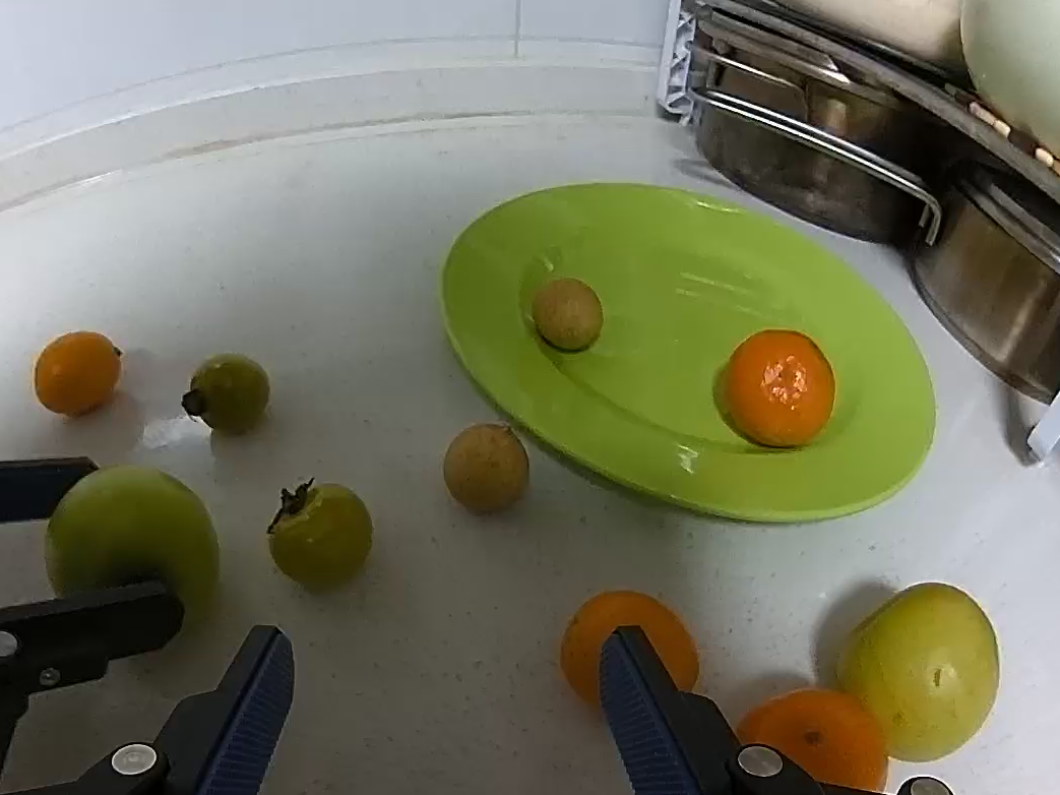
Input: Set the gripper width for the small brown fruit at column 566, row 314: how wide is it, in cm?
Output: 2.8
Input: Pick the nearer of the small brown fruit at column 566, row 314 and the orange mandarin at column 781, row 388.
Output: orange mandarin
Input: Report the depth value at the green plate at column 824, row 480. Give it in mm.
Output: 182
